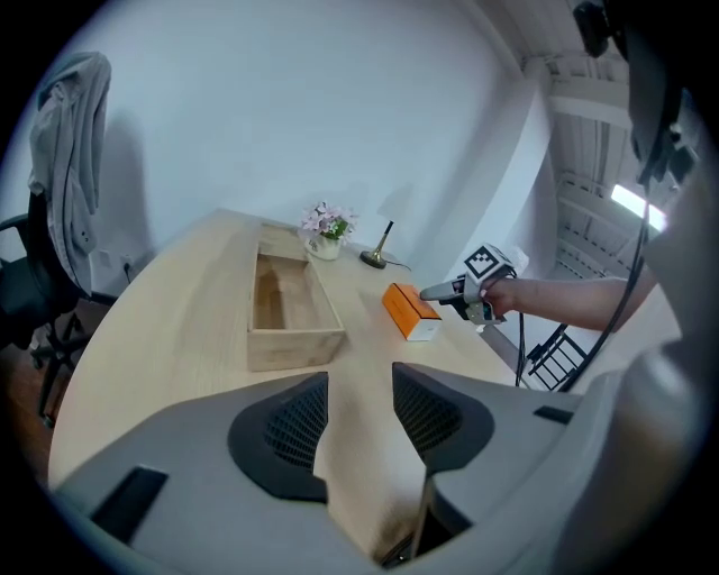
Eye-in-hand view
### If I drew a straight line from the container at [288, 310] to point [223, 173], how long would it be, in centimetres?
Approximately 68.4cm.

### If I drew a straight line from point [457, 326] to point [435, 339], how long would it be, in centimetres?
Approximately 19.6cm.

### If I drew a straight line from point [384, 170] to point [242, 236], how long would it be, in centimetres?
Approximately 71.6cm.

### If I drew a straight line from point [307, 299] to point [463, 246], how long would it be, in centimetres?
Approximately 104.8cm.

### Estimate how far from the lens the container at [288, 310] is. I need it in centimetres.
Approximately 29.2cm.

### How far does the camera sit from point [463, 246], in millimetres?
Approximately 986mm.

